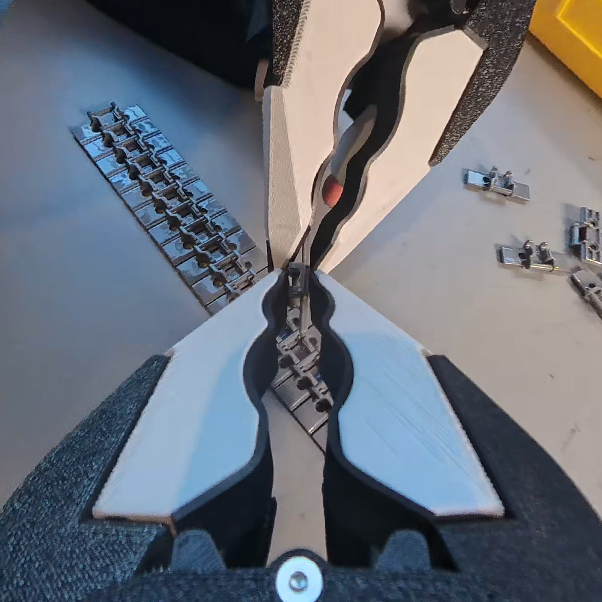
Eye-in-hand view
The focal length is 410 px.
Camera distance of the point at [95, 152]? 0.214 m
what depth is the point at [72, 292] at 0.183 m
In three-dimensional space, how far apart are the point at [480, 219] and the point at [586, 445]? 0.125 m
